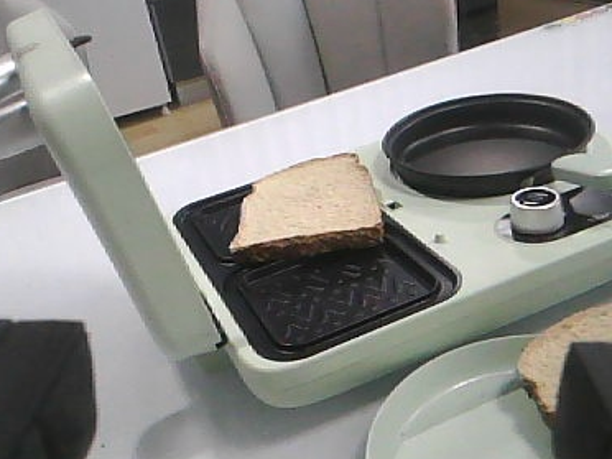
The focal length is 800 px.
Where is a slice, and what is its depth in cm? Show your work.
Location: (311, 208)
Edges: (241, 218), (375, 196)
Size in the image = √((375 − 241)² + (218 − 196)²) = 136 px
Actual size ≈ 10.1 cm
Distance from the camera = focal length × actual size ÷ size in the image = 800 × 10.1 ÷ 136 = 59.4 cm
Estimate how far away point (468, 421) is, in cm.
46.3
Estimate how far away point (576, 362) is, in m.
0.103
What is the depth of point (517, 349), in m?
0.493
